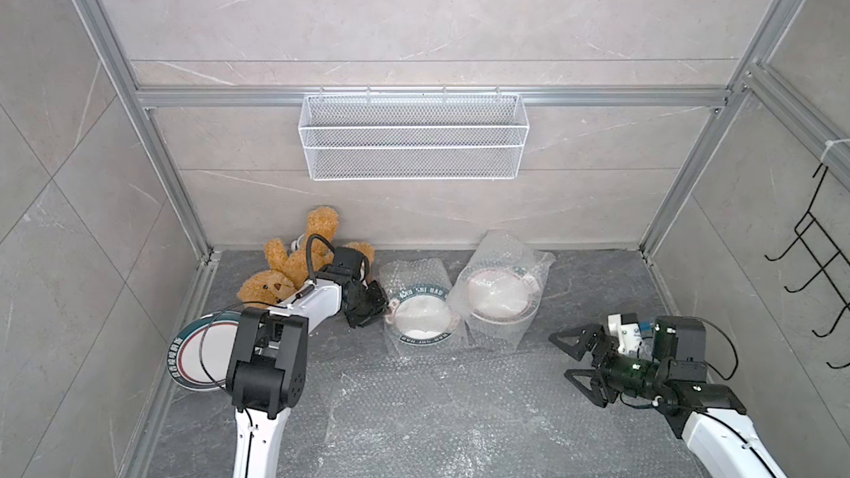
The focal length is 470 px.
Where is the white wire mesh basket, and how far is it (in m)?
(344, 143), 1.018 m
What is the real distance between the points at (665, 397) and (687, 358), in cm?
7.2
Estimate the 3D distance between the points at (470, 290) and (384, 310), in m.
0.238
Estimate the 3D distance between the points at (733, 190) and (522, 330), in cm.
52.3
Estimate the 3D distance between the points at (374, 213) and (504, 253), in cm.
34.0
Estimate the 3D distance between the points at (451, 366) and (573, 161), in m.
0.545
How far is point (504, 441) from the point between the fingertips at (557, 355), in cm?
20.8
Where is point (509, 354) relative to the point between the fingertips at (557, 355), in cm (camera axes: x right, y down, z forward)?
-4.0, 2.8, 20.5
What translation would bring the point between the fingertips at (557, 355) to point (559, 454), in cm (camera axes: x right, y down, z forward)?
2.7, 19.8, 7.3
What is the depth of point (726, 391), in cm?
59.0
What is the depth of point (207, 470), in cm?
86.8
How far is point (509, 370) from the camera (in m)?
0.988
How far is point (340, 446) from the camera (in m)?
0.885
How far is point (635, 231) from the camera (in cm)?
124.6
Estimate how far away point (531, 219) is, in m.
1.200
